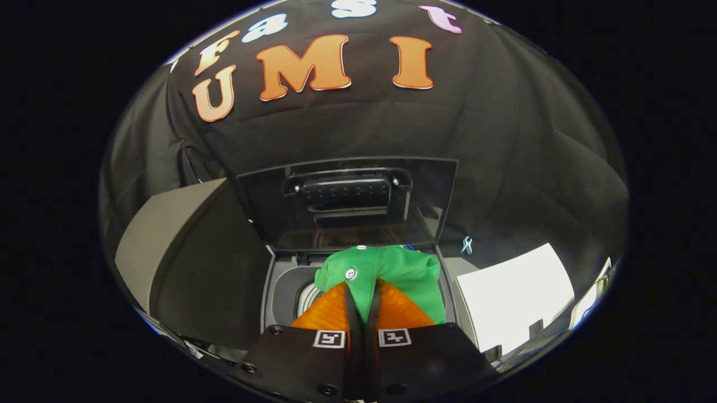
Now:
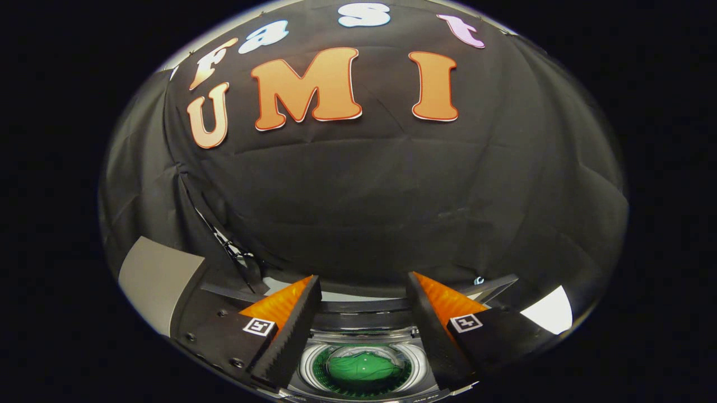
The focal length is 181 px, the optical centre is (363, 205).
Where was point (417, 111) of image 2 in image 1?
[397, 81]
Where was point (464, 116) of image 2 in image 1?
[438, 85]
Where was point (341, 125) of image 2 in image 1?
[334, 93]
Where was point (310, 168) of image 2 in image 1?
[307, 129]
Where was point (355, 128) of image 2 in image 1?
[346, 95]
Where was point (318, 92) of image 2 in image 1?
[314, 68]
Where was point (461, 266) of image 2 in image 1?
[450, 224]
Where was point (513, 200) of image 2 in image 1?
[491, 159]
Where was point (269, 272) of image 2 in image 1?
[268, 239]
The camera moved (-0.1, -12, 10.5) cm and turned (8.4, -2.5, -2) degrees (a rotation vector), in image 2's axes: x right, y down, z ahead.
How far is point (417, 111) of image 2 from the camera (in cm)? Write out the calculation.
Match in image 1: (397, 81)
Lens distortion: too large to triangulate
Depth by eye: about 53.0 cm
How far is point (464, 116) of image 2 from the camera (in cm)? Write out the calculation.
Match in image 1: (438, 85)
Lens distortion: too large to triangulate
Depth by eye: about 51.9 cm
